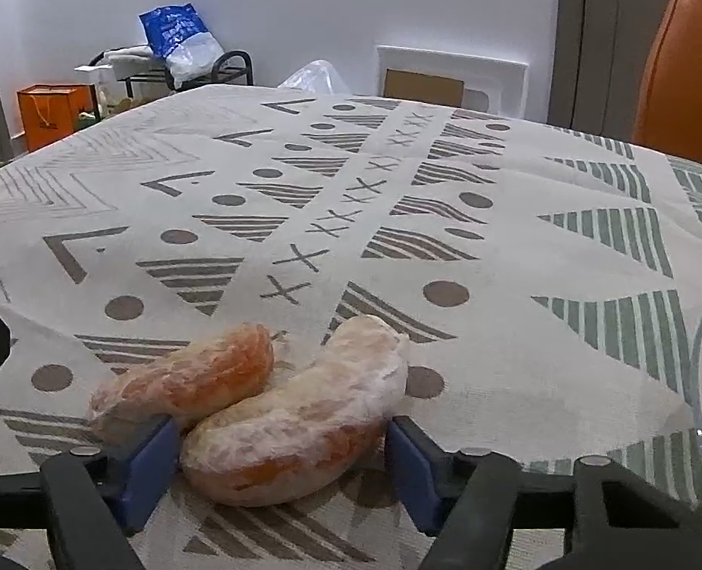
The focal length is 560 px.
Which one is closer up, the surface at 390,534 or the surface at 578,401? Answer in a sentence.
Between the surface at 390,534 and the surface at 578,401, the one closer to the camera is the surface at 390,534.
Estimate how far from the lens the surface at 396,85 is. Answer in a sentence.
From the lens, the surface at 396,85 is about 1.609m away.
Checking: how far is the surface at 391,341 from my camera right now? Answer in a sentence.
The surface at 391,341 appears at a camera distance of 0.186m.
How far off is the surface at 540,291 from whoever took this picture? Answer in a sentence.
The surface at 540,291 is at a depth of 0.230m.
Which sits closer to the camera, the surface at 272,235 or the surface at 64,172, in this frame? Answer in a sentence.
When the surface at 272,235 and the surface at 64,172 are compared by distance to the camera, the closer is the surface at 272,235.
